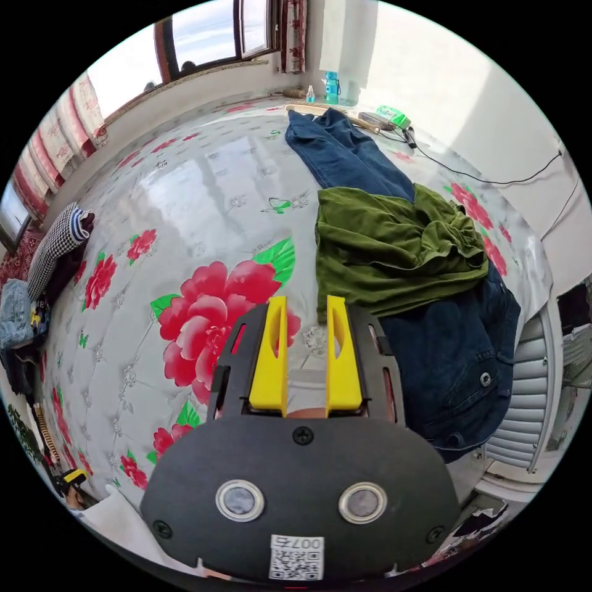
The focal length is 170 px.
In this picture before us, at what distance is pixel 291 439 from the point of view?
0.044 metres

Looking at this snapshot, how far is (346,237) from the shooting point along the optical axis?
0.748 feet

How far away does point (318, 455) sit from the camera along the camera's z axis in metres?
0.039

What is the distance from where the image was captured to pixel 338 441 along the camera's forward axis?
4.2 centimetres

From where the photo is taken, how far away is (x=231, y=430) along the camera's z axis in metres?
0.046

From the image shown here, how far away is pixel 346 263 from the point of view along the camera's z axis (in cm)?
23.5

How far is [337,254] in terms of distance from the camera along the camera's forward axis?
23.9 centimetres

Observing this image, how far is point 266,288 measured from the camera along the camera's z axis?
238 mm

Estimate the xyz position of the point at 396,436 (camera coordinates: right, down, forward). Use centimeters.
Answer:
(3.3, 4.4, 4.1)

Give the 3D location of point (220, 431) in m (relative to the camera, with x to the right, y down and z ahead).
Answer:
(-0.025, 0.043, 0.045)

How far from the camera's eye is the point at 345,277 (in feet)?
0.738
